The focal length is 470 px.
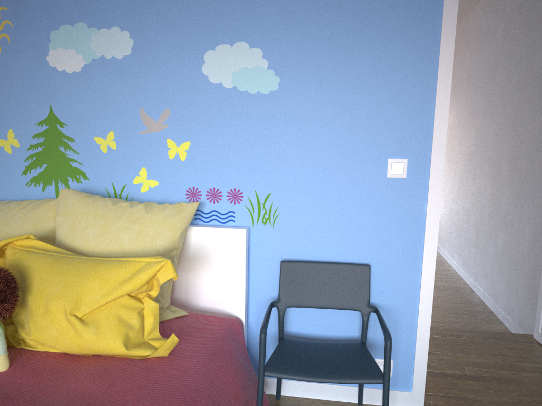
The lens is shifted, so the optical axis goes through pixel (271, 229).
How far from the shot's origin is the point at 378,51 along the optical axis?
192 centimetres

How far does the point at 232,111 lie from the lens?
2051 mm

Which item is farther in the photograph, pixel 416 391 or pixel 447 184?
pixel 447 184

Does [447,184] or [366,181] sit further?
[447,184]

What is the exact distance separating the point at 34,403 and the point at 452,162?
19.7 ft

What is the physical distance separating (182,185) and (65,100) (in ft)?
2.19

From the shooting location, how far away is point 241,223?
2129mm

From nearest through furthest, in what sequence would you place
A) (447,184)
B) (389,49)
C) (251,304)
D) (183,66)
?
1. (389,49)
2. (183,66)
3. (251,304)
4. (447,184)

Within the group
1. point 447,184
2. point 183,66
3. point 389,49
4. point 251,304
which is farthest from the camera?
point 447,184

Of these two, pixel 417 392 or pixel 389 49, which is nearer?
pixel 389 49

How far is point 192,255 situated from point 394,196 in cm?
92

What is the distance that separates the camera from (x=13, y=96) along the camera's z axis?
2.19 m

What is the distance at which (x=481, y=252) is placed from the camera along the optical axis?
15.6 ft

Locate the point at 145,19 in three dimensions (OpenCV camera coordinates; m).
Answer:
(-0.55, -0.91, 2.04)

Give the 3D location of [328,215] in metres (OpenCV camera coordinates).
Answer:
(0.25, -0.06, 2.06)

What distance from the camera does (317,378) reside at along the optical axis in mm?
1750

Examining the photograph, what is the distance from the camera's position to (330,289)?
6.71 ft

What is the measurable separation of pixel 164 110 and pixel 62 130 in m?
0.51

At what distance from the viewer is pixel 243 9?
197 cm

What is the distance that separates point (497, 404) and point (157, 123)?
204 centimetres

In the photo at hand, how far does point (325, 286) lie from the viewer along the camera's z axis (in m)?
2.05

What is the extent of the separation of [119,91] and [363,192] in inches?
46.5

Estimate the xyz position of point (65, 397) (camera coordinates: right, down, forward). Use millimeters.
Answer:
(-574, 472, 1308)
